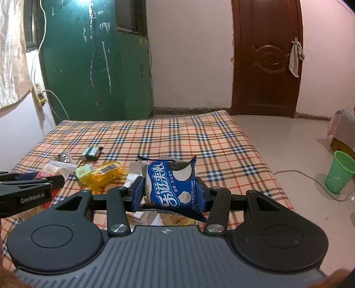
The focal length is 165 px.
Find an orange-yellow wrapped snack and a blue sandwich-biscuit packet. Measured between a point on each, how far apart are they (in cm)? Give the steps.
Orange-yellow wrapped snack: pixel (103, 174), depth ≈ 36.1 cm
Blue sandwich-biscuit packet: pixel (171, 185), depth ≈ 12.2 cm
Offset in the image plane ≈ 16.0 cm
Depth offset = 36.1 - 12.2 = 23.9 cm
Straight-line distance = √(offset in the image plane² + depth offset²) = √(16.0² + 23.9²) = 28.8 cm
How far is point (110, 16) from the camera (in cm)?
64.7
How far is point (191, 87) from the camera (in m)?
1.634
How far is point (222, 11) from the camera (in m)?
1.175
